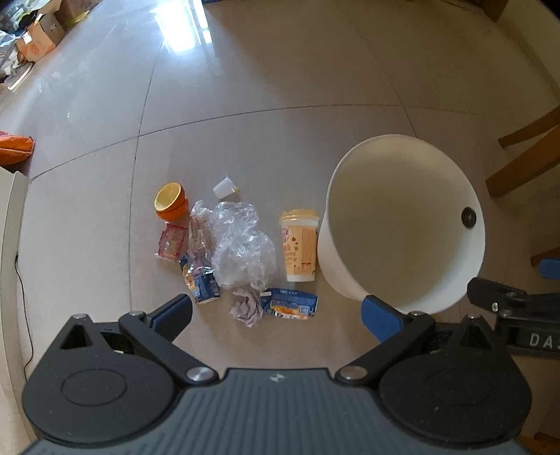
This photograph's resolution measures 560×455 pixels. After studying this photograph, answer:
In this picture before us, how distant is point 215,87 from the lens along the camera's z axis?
2.098ft

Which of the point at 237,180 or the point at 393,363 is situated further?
the point at 237,180

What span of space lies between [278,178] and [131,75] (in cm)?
68.5

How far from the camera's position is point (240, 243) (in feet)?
1.587

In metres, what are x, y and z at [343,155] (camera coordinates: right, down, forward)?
(0.165, -0.198, 0.573)

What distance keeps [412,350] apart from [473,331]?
0.095ft

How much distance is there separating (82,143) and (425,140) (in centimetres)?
102.1

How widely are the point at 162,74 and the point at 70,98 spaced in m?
0.464

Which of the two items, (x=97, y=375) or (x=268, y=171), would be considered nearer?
(x=97, y=375)

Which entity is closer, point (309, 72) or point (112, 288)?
point (112, 288)

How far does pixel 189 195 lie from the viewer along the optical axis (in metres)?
0.567

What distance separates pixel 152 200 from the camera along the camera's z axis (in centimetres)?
57.0

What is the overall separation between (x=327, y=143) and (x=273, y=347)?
1.543ft

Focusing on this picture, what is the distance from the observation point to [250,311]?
1.613ft

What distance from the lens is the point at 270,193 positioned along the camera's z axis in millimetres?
558

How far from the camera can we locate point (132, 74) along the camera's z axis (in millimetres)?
688

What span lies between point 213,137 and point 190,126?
8.2 cm

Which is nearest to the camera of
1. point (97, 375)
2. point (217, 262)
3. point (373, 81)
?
point (97, 375)

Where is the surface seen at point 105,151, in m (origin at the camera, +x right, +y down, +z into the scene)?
(-0.487, -0.257, 0.614)

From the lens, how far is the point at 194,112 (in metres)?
0.621

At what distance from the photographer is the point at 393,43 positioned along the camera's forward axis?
67.4 centimetres

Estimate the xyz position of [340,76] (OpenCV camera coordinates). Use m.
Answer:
(0.197, -0.476, 0.632)

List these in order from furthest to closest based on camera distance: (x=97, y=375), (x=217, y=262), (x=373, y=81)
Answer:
(x=373, y=81)
(x=217, y=262)
(x=97, y=375)
